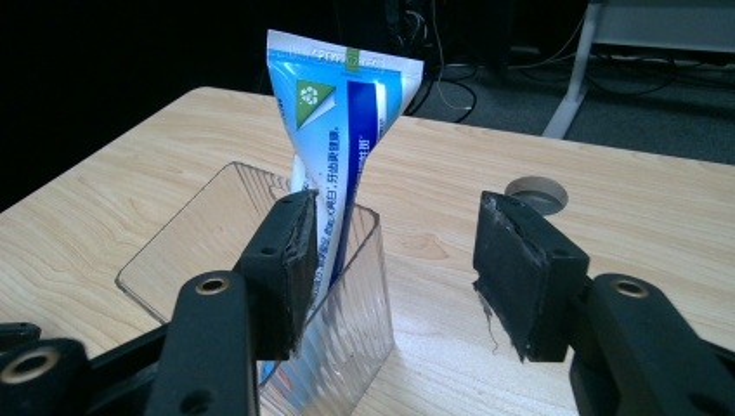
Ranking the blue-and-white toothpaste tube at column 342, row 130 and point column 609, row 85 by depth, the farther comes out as point column 609, row 85.
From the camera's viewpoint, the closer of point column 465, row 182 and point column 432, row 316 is point column 432, row 316.
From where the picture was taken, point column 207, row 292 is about 6.9 centimeters away.
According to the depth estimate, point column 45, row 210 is 43.2 centimeters from the camera.
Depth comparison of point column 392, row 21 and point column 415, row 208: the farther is point column 392, row 21.
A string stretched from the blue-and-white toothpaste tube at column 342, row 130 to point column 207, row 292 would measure 7.7 centimeters.
